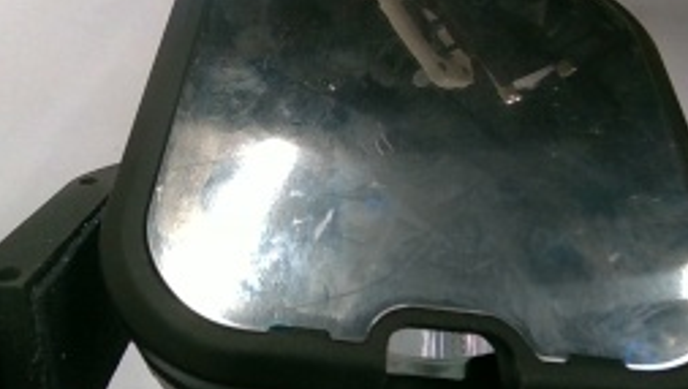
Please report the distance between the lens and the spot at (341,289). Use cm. 6 centimetres.
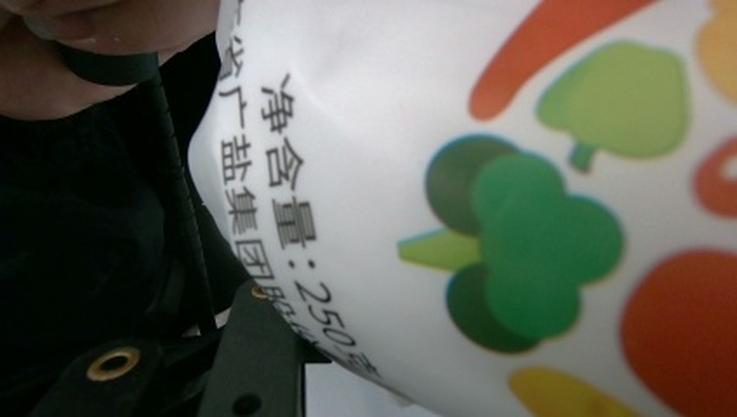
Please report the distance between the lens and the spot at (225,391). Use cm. 7 centimetres.
